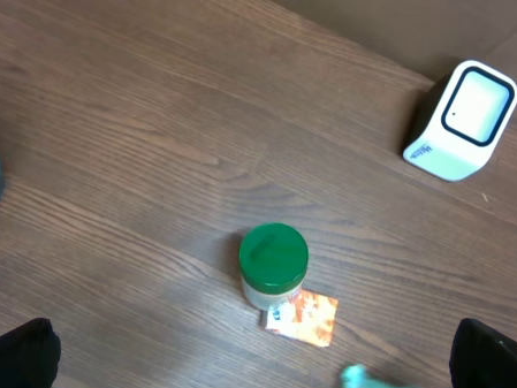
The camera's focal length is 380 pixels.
> Is the green-lidded jar sitting left or right of the fingertips? Tell me briefly.
Going by the photo, right.
> How far away is the orange packet from the hand's fingertips (m)? A rough figure will do. Answer in a sentence.
That's about 0.33 metres.
> what depth is the green-lidded jar at
Answer in m. A rough figure will do. Tell me briefly.
Estimated at 0.36 metres.
